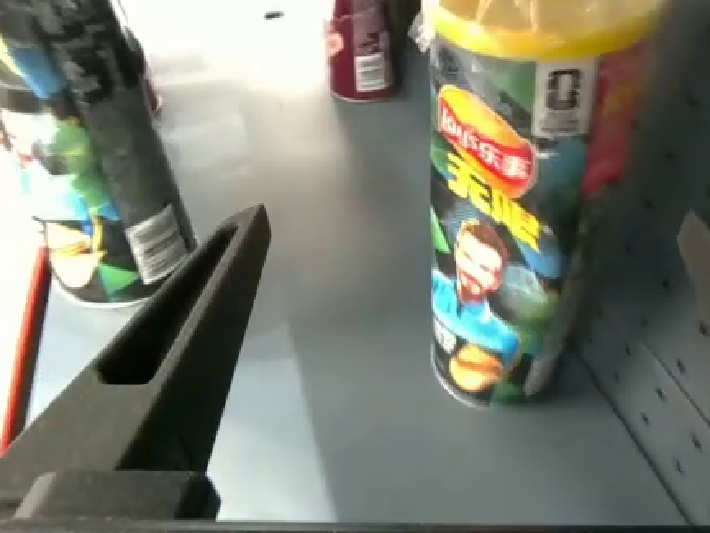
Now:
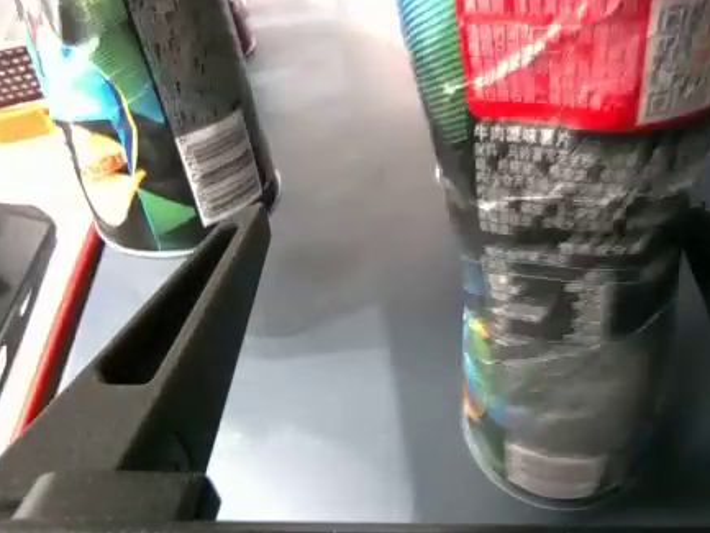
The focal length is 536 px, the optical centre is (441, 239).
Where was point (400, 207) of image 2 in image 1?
[298, 244]
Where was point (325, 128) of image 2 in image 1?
[232, 180]
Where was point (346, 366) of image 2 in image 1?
[263, 366]
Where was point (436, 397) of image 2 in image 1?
[331, 381]
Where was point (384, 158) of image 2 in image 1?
[283, 204]
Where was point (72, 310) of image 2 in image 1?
[31, 343]
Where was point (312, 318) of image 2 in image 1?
hidden
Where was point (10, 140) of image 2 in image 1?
out of view
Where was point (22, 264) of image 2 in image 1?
out of view
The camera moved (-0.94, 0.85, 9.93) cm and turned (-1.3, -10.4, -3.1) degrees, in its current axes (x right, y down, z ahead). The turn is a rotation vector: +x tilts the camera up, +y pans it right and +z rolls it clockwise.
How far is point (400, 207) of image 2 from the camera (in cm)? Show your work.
Match in image 1: (298, 244)
Lens distortion: small
With the camera's turn undone = (298, 244) rotated by (1.3, 10.4, 3.1) degrees = (399, 227)
Shift in y = 227 - 207 = 20 px
Pixels from centre = 227 - 239 = -12 px
Depth = (focal length * move down - pixels from centre * move ahead) / shift = (536 * 0.85 - (-12) * 9.93) / 20 = (455.6 - (-119.16)) / 20 = 574.76 / 20 = 28.7 cm
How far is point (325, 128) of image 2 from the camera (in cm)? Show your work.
Match in image 1: (232, 180)
Lens distortion: small
With the camera's turn undone = (232, 180) rotated by (1.3, 10.4, 3.1) degrees = (341, 163)
Shift in y = 163 - 128 = 35 px
Pixels from centre = 163 - 239 = -76 px
Depth = (focal length * move down - pixels from centre * move ahead) / shift = (536 * 0.85 - (-76) * 9.93) / 35 = (455.6 - (-754.68)) / 35 = 1210.28 / 35 = 34.6 cm
